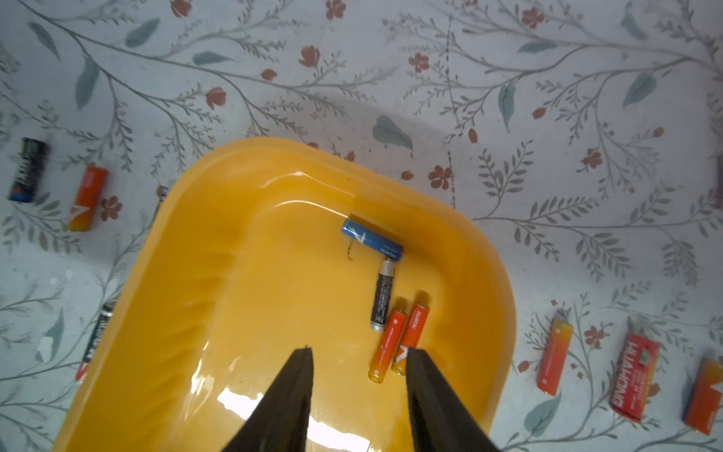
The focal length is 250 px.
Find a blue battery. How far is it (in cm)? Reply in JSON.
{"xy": [362, 234], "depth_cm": 16.8}
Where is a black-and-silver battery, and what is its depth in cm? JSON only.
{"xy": [385, 280], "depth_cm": 16.8}
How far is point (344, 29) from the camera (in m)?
0.194
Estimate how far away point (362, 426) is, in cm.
16.9
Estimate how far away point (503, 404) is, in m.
0.169
